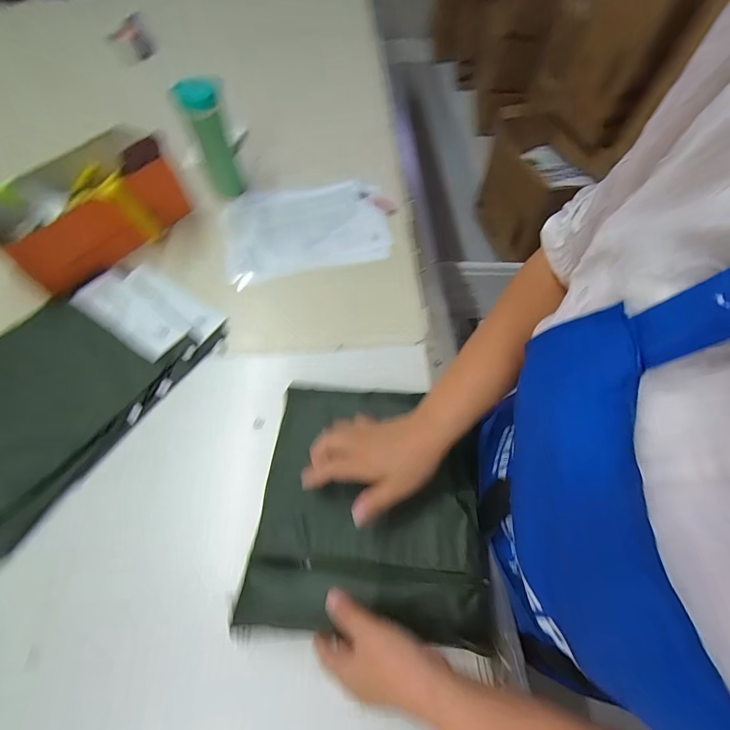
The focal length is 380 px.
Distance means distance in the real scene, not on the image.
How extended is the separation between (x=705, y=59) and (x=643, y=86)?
5.693ft

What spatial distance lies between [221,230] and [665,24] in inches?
74.56

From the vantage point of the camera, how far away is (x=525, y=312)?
1.131ft

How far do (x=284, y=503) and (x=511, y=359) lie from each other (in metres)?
0.29

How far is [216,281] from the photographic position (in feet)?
2.11

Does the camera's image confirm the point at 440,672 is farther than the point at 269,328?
No

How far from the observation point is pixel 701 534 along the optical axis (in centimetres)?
14.5

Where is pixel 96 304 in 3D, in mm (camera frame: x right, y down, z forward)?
(-432, -97, 605)

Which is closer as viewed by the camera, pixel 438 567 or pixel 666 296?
pixel 666 296

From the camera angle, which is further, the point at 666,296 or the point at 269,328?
the point at 269,328

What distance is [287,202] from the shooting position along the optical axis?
741 millimetres

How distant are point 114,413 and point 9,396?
13.9cm

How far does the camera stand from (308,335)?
58.1 cm

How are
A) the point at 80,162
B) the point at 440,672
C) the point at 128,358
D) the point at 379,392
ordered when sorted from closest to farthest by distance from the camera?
the point at 440,672
the point at 379,392
the point at 128,358
the point at 80,162

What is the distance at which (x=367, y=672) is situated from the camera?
30.2 centimetres

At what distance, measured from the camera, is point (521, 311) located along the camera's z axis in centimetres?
34.7

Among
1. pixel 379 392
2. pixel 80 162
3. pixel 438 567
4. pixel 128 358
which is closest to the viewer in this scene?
pixel 438 567

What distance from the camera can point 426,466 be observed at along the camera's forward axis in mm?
362

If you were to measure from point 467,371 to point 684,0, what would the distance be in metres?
1.98

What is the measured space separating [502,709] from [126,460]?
50.9 centimetres

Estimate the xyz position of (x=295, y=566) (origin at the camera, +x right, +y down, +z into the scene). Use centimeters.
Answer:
(-7.1, 20.4, 38.1)

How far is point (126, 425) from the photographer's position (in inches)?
20.41

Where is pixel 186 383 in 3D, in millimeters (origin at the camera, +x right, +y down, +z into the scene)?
(-259, 27, 546)
